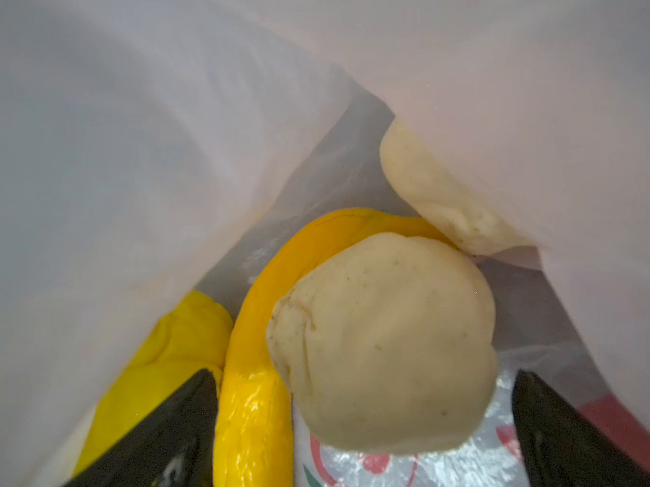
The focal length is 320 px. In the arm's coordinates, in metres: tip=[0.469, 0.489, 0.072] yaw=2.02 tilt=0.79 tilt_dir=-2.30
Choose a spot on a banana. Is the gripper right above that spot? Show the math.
Banana: at (251, 362)
Going straight down, the gripper lands at: (364, 384)
Gap right in the image ~ -0.063 m
Gap up in the image ~ -0.003 m
Image right, in the arm's axes = (cos(yaw), sin(yaw)) = (cos(2.02), sin(2.02)) = (-0.434, 0.901)
Image up, in the arm's axes = (-sin(yaw), cos(yaw)) = (-0.901, -0.434)
Move = gap right * image right + gap up * image up = -0.063 * (-0.434, 0.901) + (-0.003) * (-0.901, -0.434) = (0.030, -0.055) m
Target = tip + move = (0.469, 0.489) + (0.030, -0.055) = (0.499, 0.434) m
Length of the move = sqrt(0.030**2 + (-0.055)**2) = 0.063 m
Lined up (within 0.02 m)? 0.063 >= 0.02, so no
